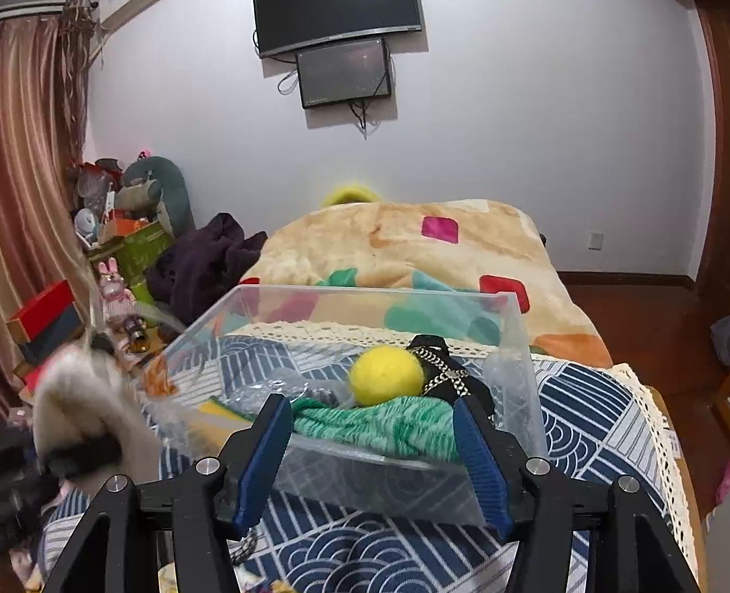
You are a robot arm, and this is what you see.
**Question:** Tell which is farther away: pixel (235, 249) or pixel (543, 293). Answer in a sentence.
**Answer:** Depth comparison of pixel (235, 249) and pixel (543, 293): the farther is pixel (235, 249).

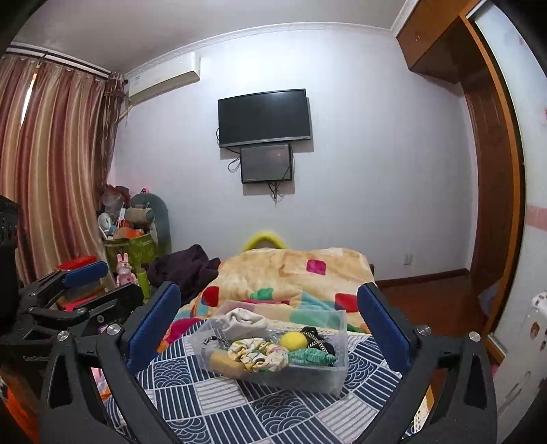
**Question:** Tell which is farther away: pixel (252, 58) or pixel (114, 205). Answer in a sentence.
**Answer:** Depth comparison of pixel (252, 58) and pixel (114, 205): the farther is pixel (114, 205).

